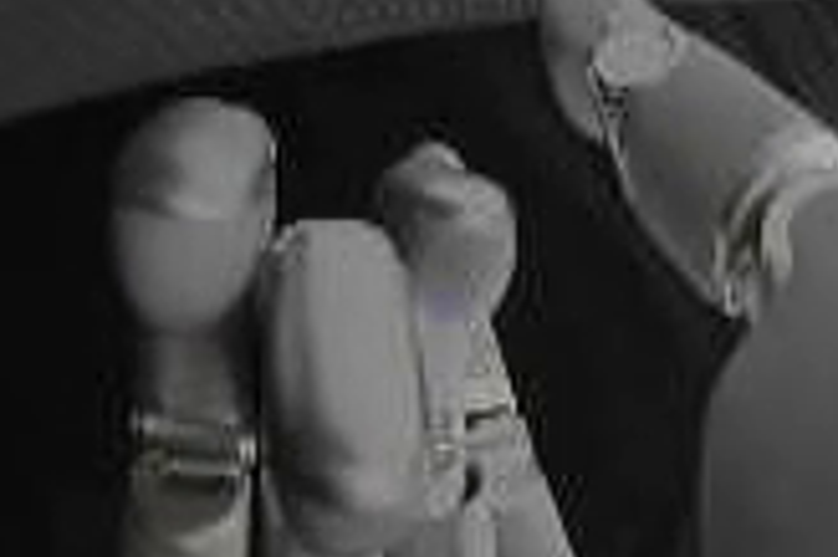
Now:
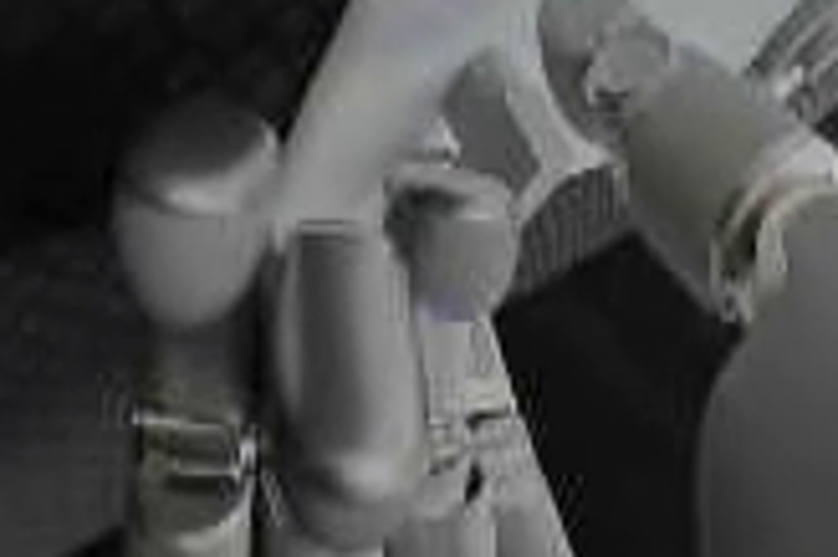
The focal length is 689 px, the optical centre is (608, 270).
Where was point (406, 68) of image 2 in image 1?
out of view
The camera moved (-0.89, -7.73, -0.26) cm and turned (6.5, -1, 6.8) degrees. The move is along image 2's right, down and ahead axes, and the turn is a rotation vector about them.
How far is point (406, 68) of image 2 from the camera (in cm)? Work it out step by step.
Same point in image 1: out of view, so can't triangulate
Depth by eye ≈ 11.5 cm
